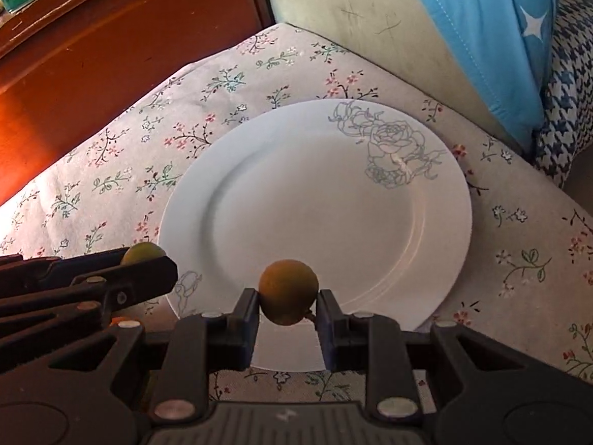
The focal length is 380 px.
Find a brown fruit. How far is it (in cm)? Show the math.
Location: (288, 292)
Endpoints: (288, 259), (288, 326)
Apparent size = 326 - 259 = 67 px
Real size ≈ 2.6 cm
Distance from the camera = focal length · real size / apparent size = 380 · 2.6 / 67 = 14.7 cm
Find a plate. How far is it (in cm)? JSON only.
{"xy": [393, 224], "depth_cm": 22.3}
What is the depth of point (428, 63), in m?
0.26
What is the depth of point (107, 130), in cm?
37.1
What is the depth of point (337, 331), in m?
0.10
